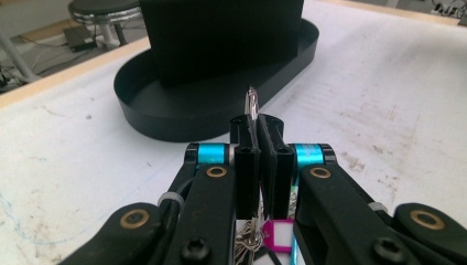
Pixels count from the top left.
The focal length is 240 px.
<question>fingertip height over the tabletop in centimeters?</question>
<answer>7.6 cm</answer>
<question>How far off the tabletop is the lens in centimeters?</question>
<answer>16.1 cm</answer>
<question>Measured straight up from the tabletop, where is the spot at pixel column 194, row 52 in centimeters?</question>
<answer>3.6 cm</answer>
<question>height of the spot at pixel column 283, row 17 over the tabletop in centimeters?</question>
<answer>5.8 cm</answer>
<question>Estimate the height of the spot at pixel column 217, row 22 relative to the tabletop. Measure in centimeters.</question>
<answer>6.3 cm</answer>
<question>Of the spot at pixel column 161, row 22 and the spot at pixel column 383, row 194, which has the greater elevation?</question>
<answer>the spot at pixel column 161, row 22</answer>
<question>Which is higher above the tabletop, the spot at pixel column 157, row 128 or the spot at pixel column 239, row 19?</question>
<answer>the spot at pixel column 239, row 19</answer>
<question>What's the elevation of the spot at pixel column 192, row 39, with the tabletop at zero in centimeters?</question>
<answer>5.1 cm</answer>
